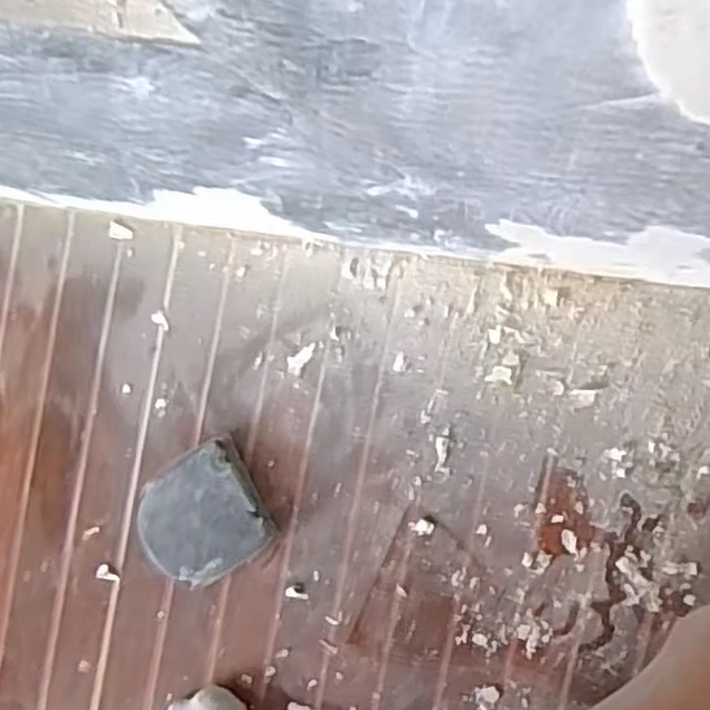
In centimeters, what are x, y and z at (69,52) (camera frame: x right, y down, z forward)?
(-10.5, -10.8, 35.1)

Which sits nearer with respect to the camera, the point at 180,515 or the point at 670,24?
the point at 670,24

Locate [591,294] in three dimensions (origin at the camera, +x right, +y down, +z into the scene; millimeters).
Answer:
(149, -35, 504)

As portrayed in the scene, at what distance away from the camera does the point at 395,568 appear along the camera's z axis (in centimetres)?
50.8

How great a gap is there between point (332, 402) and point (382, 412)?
37mm

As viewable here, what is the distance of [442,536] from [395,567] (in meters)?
0.04

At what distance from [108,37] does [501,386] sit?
28.6cm

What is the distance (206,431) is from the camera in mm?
568

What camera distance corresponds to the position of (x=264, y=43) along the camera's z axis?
0.30 meters

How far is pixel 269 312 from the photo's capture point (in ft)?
1.86

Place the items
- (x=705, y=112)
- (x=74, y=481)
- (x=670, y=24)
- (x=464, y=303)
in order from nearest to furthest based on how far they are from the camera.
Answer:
(x=670, y=24), (x=705, y=112), (x=464, y=303), (x=74, y=481)

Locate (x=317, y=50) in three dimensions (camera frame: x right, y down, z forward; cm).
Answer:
(-1.0, -9.7, 29.7)

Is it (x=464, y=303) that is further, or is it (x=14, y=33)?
(x=464, y=303)

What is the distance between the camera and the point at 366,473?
20.74 inches

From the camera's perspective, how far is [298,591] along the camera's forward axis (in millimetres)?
524

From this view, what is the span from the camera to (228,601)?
540 mm

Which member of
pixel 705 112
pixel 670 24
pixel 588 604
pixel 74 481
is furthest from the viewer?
pixel 74 481

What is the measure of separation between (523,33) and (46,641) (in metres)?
0.52

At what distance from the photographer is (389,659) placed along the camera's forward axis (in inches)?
19.61

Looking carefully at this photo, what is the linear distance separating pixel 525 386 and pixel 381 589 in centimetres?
16.2

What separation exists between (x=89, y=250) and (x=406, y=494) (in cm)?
29.0

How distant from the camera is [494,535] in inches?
19.39

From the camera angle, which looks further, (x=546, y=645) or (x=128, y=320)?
(x=128, y=320)
